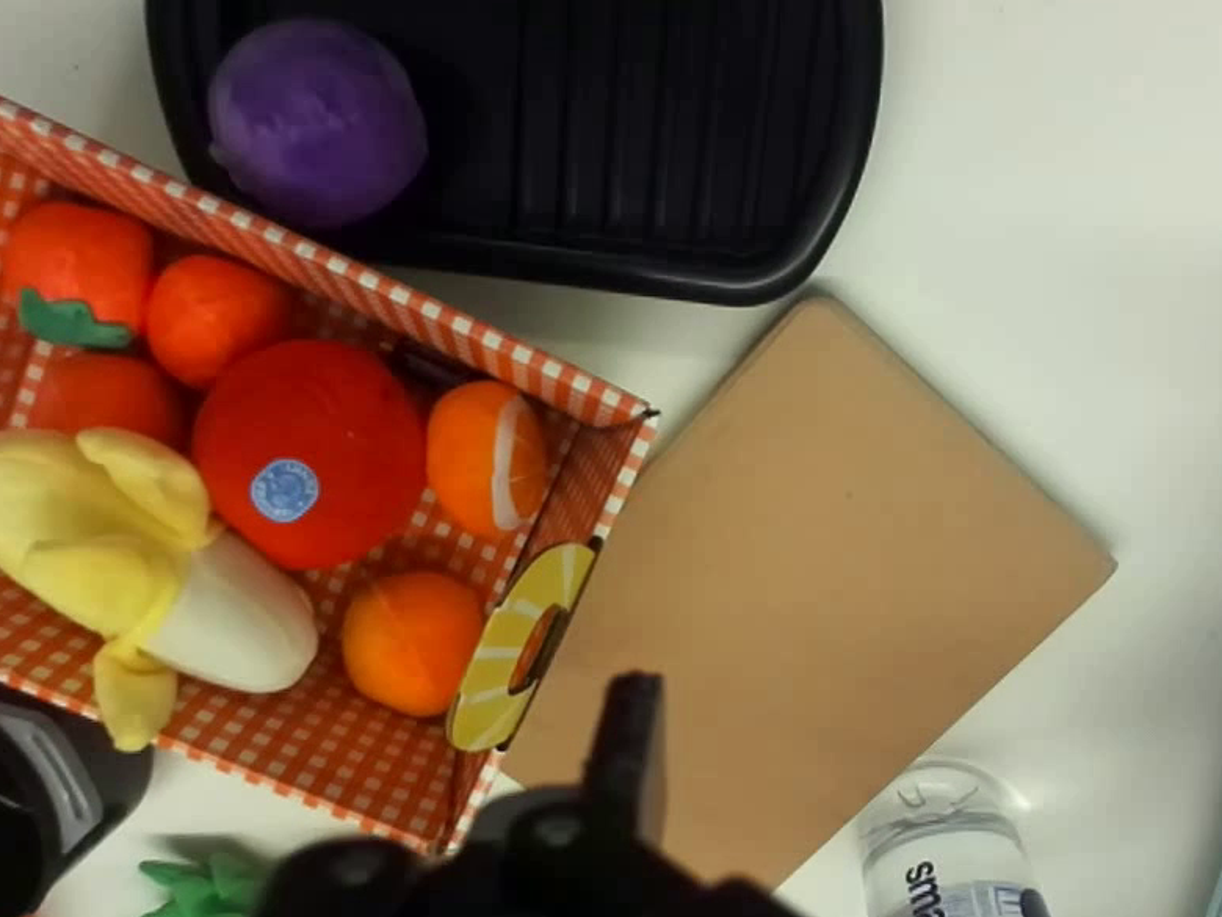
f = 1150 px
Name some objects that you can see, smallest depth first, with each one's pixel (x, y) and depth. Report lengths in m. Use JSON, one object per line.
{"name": "purple toy vegetable", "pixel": [317, 121], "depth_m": 0.367}
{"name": "orange toy fruit", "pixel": [309, 450], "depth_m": 0.394}
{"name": "orange toy fruit", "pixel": [80, 276], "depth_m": 0.399}
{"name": "orange toy fruit", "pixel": [204, 312], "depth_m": 0.407}
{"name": "orange toy fruit", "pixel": [75, 392], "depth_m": 0.410}
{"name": "orange toy fruit", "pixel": [488, 467], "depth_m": 0.414}
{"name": "orange toy fruit", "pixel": [409, 640], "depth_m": 0.436}
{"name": "brown cutting board", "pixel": [827, 565], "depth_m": 0.480}

